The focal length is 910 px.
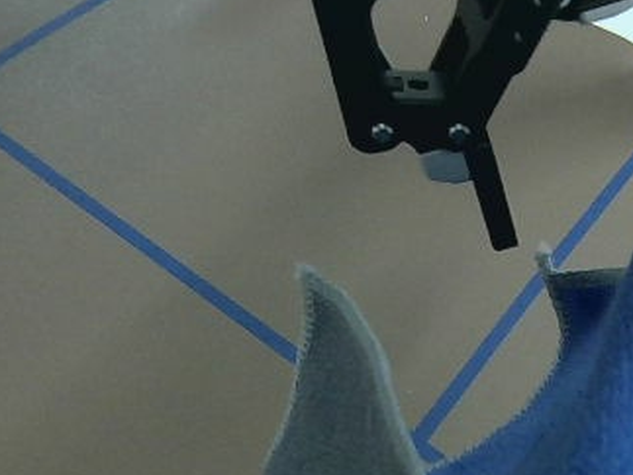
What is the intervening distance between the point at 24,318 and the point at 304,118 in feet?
0.780

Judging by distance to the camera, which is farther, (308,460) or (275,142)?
(275,142)

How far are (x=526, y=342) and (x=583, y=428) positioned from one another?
0.418 meters

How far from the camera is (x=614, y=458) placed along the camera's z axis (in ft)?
0.491

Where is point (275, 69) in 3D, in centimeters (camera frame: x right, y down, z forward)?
(-2.9, -12.5, 69.5)

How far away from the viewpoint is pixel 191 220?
0.606m

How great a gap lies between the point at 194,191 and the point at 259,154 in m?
0.054

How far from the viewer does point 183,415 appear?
1.716 ft

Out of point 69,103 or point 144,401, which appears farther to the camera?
point 69,103

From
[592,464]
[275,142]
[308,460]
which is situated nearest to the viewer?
[592,464]

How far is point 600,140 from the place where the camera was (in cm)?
67.3

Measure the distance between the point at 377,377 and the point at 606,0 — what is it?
0.106m

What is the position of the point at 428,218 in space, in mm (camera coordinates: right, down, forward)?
(76, -13, 619)

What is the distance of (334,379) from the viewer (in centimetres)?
23.9

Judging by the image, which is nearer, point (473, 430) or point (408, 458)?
point (408, 458)

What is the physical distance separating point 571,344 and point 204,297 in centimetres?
40.9

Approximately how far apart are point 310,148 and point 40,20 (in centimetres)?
22.7

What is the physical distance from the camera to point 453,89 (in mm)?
224

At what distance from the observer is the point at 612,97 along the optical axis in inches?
27.68

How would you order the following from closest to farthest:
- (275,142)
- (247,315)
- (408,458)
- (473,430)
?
(408,458) < (473,430) < (247,315) < (275,142)

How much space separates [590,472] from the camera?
15.1cm

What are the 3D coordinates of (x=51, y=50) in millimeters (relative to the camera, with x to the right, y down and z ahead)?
(-188, -134, 692)

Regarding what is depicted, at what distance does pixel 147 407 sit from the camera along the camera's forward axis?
0.525m
